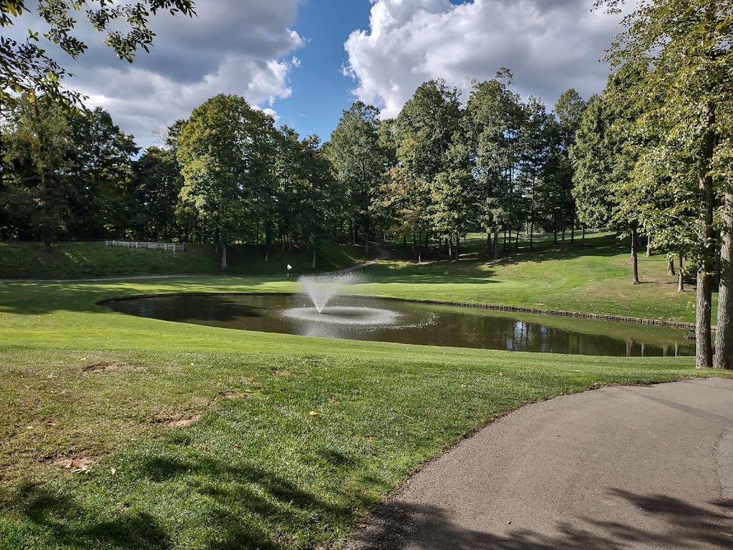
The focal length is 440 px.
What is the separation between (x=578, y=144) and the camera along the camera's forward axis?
46969mm

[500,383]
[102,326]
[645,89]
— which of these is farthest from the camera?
[102,326]

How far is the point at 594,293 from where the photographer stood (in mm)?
32094

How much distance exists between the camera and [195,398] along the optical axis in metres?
6.54

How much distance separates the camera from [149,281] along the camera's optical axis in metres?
36.8

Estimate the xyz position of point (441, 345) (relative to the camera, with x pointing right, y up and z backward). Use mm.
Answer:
(3161, -2979, -18797)

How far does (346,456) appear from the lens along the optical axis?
17.6ft

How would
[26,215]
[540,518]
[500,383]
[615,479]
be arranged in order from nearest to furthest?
[540,518], [615,479], [500,383], [26,215]

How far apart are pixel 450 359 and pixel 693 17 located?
437 inches

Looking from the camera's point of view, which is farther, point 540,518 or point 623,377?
point 623,377

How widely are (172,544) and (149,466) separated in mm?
1222

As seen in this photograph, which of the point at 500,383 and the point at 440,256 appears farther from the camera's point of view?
the point at 440,256

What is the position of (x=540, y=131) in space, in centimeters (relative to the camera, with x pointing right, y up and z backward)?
(2063, 1699, -5266)

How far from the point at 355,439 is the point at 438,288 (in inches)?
1246

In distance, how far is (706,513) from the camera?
15.6 feet

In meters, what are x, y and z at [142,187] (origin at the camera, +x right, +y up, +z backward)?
(-26.76, 10.41, -53.22)

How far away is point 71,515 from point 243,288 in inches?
1229

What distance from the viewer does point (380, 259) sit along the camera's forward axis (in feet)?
201

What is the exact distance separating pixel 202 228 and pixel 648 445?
5816cm

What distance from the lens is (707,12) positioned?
36.6ft

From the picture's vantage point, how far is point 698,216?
43.2ft

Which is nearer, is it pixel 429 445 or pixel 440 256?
pixel 429 445

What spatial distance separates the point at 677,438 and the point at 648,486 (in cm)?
210
